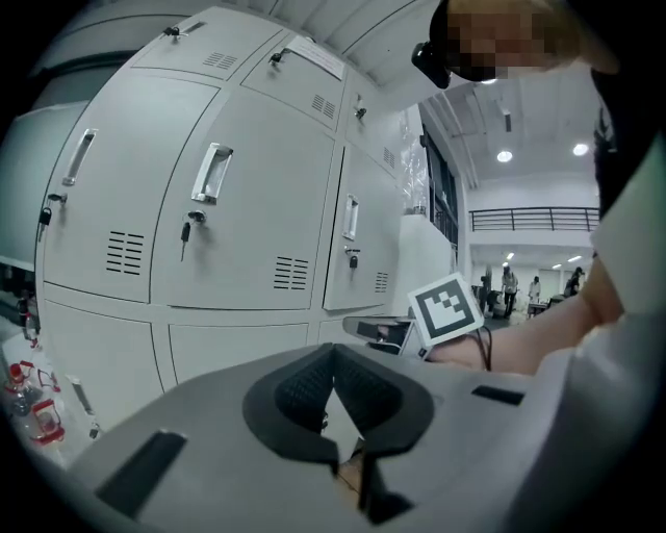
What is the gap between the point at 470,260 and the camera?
4.450 metres

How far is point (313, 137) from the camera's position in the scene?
0.302 meters

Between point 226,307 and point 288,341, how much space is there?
0.464ft

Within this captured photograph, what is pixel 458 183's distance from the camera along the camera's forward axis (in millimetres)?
4179

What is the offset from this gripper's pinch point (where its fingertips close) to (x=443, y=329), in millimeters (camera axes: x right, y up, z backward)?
(109, -11, -28)

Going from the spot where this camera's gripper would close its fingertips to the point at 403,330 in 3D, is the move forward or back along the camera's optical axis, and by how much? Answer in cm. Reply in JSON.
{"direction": "forward", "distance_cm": 7.2}

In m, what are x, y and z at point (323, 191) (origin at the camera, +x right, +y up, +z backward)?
(-0.019, 0.170, -0.329)

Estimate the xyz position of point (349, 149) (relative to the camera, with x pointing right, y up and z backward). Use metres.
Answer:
(0.047, 0.319, -0.367)

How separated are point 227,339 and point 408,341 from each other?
28.0 centimetres

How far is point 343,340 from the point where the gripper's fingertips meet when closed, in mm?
322

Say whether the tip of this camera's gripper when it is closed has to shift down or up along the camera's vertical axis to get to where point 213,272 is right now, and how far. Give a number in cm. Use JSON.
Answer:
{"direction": "up", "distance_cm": 4.6}

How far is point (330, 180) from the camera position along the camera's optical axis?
0.339 m

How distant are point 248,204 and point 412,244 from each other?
51.4cm

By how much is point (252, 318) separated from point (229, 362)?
97mm

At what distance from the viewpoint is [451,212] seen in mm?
3522

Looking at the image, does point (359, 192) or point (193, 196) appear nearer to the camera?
point (193, 196)

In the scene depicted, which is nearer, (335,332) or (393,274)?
(335,332)

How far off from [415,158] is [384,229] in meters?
0.506

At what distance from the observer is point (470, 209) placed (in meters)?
4.506

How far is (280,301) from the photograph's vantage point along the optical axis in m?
0.289

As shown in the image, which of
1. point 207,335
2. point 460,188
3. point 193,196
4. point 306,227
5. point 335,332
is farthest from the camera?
point 460,188

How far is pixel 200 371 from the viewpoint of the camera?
199 millimetres

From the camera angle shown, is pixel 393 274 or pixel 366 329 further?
pixel 393 274

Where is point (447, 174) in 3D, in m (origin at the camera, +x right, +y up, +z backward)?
(3.597, 2.893, -3.815)

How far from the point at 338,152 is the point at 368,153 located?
0.132m

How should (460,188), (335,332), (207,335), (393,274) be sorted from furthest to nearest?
(460,188) > (393,274) > (335,332) > (207,335)

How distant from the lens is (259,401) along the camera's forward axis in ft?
0.151
